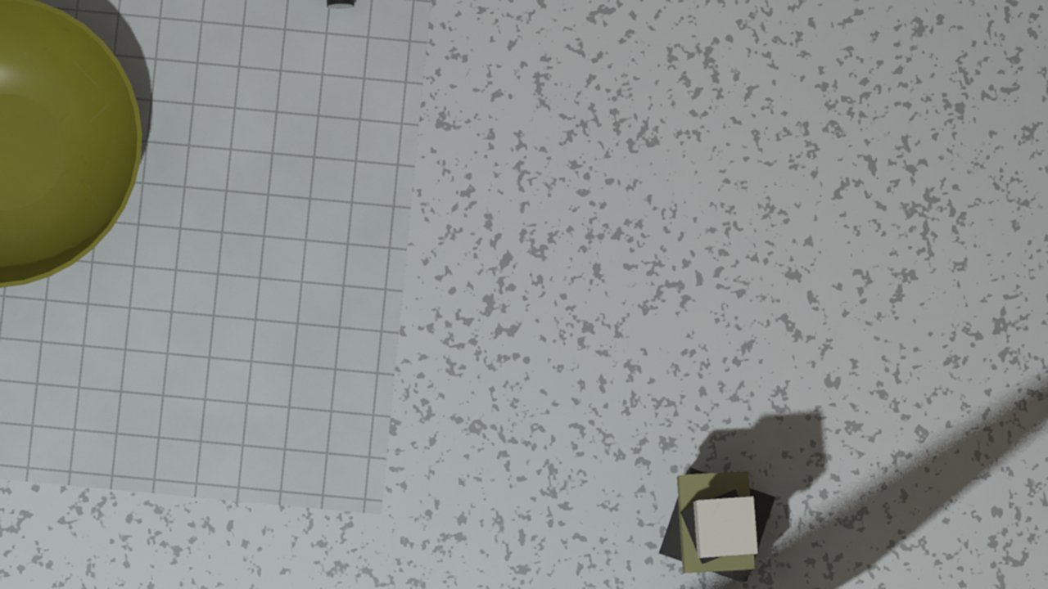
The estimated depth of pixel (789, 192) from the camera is 216 cm.
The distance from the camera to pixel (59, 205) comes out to 215 cm.
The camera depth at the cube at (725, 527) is 199 cm.
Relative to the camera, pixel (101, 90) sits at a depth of 214 cm.
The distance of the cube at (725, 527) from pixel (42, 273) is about 46 cm.
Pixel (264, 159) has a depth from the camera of 216 cm.
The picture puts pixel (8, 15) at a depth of 213 cm.
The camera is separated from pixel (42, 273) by 210 cm.
